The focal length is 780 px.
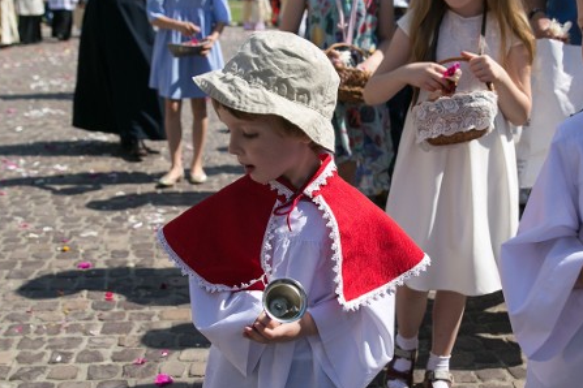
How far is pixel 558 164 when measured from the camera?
1949 mm

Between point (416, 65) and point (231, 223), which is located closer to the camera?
point (231, 223)

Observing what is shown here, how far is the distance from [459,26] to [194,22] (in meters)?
4.14

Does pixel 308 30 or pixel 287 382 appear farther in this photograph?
pixel 308 30

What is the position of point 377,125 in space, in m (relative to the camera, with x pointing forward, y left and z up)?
(4.35, -0.48, 0.38)

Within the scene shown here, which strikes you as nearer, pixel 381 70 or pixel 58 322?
pixel 381 70

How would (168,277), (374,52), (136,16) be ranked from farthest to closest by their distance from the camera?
(136,16) > (168,277) > (374,52)

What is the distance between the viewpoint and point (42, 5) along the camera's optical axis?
23109mm

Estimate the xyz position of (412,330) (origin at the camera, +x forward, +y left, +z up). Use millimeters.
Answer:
(3667, -577, -648)

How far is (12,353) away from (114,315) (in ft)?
2.11

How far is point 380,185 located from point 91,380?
1850mm

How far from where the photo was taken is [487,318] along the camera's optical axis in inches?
179

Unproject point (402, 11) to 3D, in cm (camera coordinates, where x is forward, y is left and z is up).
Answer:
(538, -77, 126)

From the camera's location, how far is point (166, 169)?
318 inches

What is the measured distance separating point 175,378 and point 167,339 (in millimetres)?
460

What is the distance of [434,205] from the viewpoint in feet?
11.1

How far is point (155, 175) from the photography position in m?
7.83

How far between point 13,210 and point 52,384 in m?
3.19

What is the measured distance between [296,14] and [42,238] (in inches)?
105

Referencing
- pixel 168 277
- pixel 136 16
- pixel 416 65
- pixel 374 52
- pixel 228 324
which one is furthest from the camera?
pixel 136 16

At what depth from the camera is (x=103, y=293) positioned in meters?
4.84

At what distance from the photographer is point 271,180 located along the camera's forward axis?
7.05 ft

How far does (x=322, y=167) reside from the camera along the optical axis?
2231 millimetres
